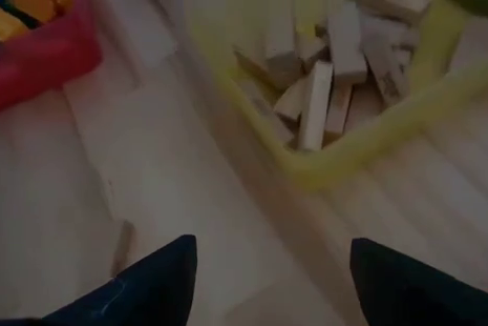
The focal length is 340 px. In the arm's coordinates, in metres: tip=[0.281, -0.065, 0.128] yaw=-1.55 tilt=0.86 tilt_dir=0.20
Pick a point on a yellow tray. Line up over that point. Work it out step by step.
Yellow tray: at (316, 169)
Spot straight below the gripper: (302, 312)
Error right in the image ≈ 0.018 m
Error up in the image ≈ 0.087 m
Image right, in the arm's axes = (cos(yaw), sin(yaw)) = (cos(-1.55), sin(-1.55)) = (0.021, -1.000)
Image up, in the arm's axes = (-sin(yaw), cos(yaw)) = (1.000, 0.021)
Move = error right × image right + error up × image up = 0.018 × (0.021, -1.000) + 0.087 × (1.000, 0.021) = (0.087, -0.016) m
Goal = tip + move = (0.281, -0.065) + (0.087, -0.016) = (0.368, -0.081) m
Distance to move = √(0.087² + (-0.016)²) = 0.088 m
Already lined up (within 0.02 m)? 0.088 ≥ 0.02, so no
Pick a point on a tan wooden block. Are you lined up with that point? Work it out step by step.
Tan wooden block: at (390, 79)
Spot straight below the gripper: (302, 312)
Error right in the image ≈ 0.082 m
Error up in the image ≈ 0.161 m
Image right, in the arm's axes = (cos(yaw), sin(yaw)) = (cos(-1.55), sin(-1.55)) = (0.021, -1.000)
Image up, in the arm's axes = (-sin(yaw), cos(yaw)) = (1.000, 0.021)
Move = error right × image right + error up × image up = 0.082 × (0.021, -1.000) + 0.161 × (1.000, 0.021) = (0.163, -0.079) m
Goal = tip + move = (0.281, -0.065) + (0.163, -0.079) = (0.444, -0.144) m
Distance to move = √(0.163² + (-0.079)²) = 0.181 m
Lined up (within 0.02 m)? 0.181 ≥ 0.02, so no
